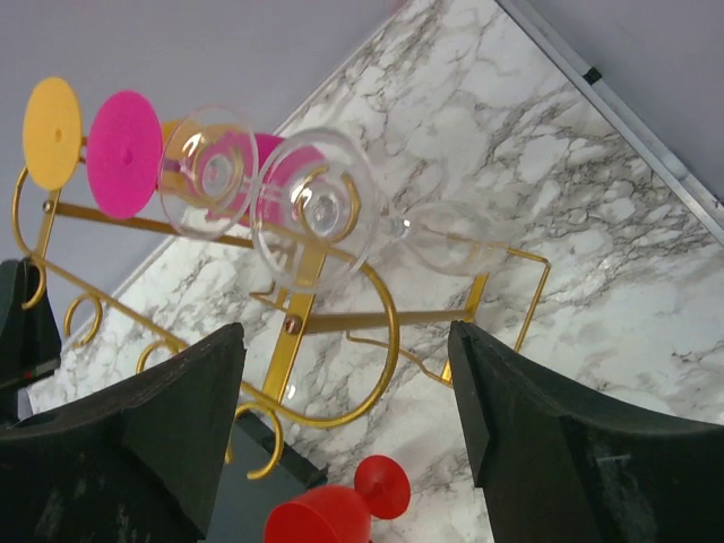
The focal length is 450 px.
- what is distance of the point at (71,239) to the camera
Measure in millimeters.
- 654 mm
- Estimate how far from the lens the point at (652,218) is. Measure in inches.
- 16.7 in
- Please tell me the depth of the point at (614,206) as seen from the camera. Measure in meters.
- 0.439 m
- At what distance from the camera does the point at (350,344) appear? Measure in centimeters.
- 56.8 cm
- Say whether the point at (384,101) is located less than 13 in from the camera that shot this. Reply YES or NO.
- NO
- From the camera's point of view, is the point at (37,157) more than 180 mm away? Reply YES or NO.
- YES
